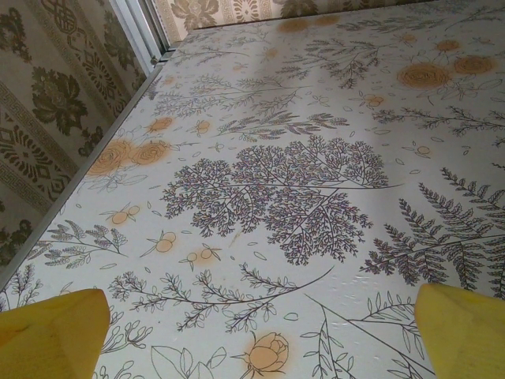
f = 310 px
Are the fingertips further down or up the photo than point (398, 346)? Up.
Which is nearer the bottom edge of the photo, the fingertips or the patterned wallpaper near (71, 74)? The fingertips.
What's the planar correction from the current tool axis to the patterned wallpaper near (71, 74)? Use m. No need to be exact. 0.21 meters left; 0.04 meters up.
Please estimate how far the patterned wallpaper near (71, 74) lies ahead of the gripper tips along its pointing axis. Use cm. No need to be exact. 29 centimeters.
